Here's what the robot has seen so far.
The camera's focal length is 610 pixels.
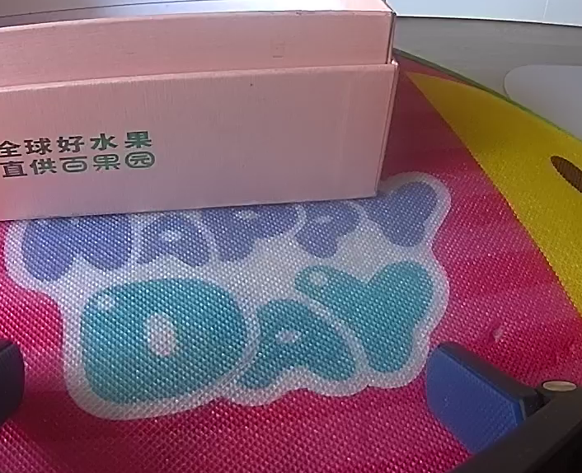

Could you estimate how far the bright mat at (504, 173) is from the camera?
9.1 in
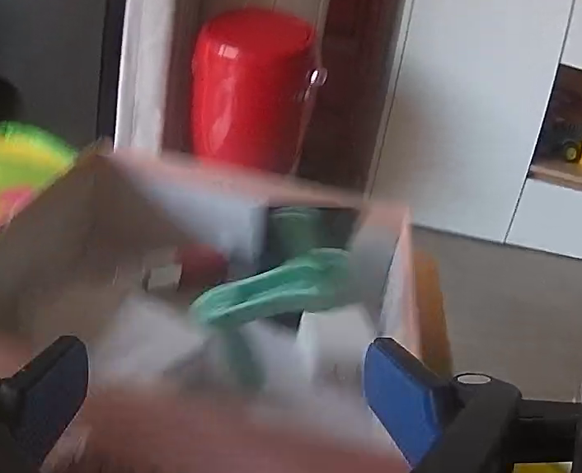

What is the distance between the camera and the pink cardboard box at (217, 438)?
7.7 in
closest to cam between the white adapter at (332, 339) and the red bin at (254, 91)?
the white adapter
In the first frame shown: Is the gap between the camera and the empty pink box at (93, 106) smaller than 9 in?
yes
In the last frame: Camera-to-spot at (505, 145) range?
64.4 in
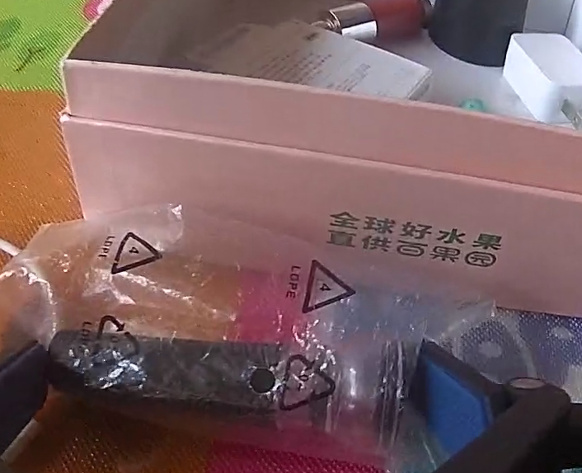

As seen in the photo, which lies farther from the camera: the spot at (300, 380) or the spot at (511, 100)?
the spot at (511, 100)
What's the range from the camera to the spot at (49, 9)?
12.0 in
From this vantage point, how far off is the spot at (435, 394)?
4.5 in
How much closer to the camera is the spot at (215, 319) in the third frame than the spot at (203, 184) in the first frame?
2.6 in
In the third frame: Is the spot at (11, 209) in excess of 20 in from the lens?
no
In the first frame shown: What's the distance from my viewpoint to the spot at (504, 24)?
70.8 in
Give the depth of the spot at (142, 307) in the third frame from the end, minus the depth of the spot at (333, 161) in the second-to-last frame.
-66.4 in
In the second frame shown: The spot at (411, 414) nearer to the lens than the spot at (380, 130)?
yes
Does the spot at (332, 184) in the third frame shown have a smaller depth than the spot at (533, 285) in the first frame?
yes
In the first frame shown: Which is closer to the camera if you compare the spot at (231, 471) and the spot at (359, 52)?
the spot at (231, 471)
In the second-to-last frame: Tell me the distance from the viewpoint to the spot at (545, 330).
56.8 in
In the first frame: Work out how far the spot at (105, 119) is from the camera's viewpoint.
6.9 in
